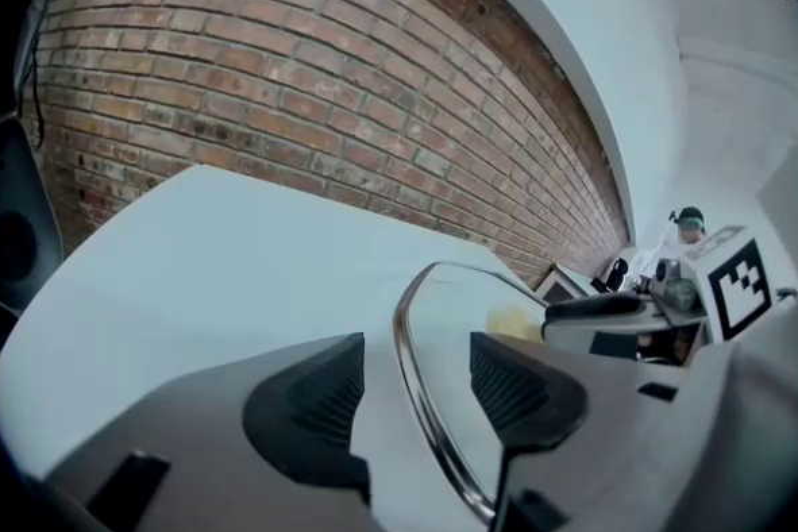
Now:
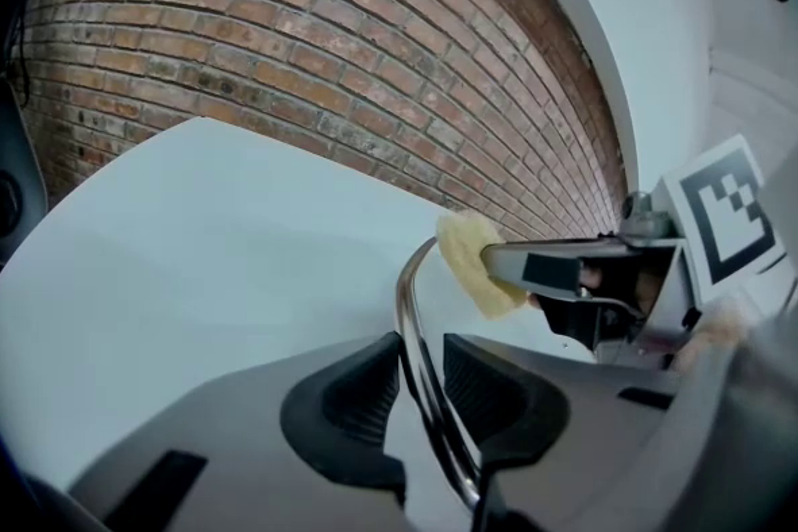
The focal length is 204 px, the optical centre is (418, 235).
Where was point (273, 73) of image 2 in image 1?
[264, 118]
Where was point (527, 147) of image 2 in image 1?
[512, 164]
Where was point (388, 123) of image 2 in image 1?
[377, 158]
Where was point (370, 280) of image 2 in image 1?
[371, 313]
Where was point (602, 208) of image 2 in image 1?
[595, 210]
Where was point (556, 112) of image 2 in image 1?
[537, 127]
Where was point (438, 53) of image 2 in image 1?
[417, 87]
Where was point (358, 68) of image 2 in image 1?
[344, 108]
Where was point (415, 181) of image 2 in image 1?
[408, 209]
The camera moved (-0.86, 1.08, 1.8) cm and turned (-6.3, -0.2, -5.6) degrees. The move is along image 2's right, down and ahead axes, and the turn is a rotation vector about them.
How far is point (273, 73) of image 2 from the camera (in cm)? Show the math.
Match in image 1: (264, 118)
Lens distortion: too large to triangulate
Depth by eye ≈ 32.0 cm
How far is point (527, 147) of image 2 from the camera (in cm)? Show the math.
Match in image 1: (512, 164)
Lens distortion: too large to triangulate
Depth by eye ≈ 64.1 cm
